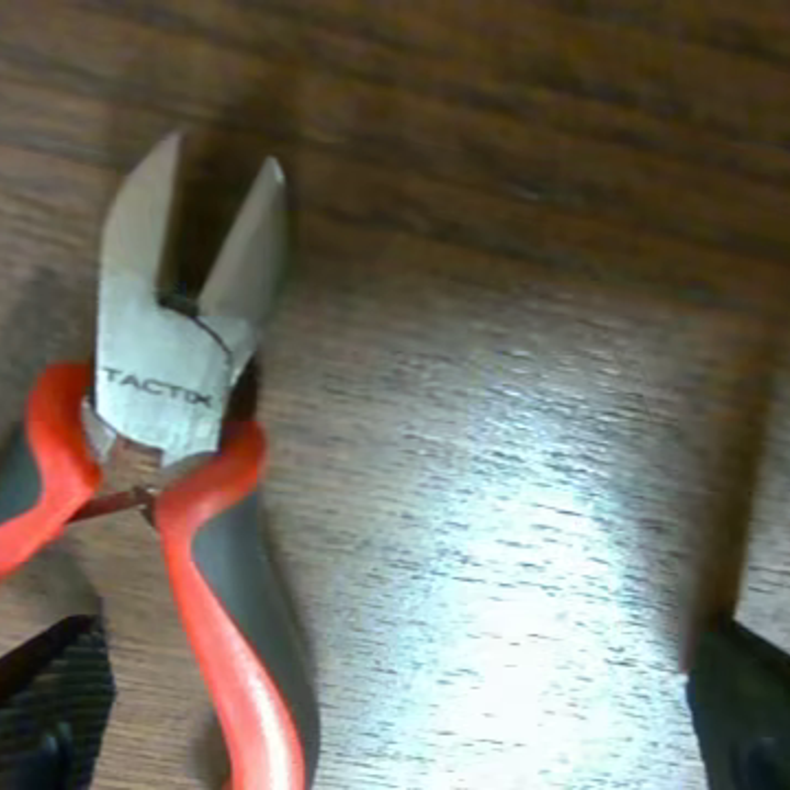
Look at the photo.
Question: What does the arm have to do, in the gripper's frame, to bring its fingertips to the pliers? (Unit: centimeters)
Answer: To touch the pliers, the robot must shift its gripper 1.9cm to the left, 4.8cm up and 1.2cm back.

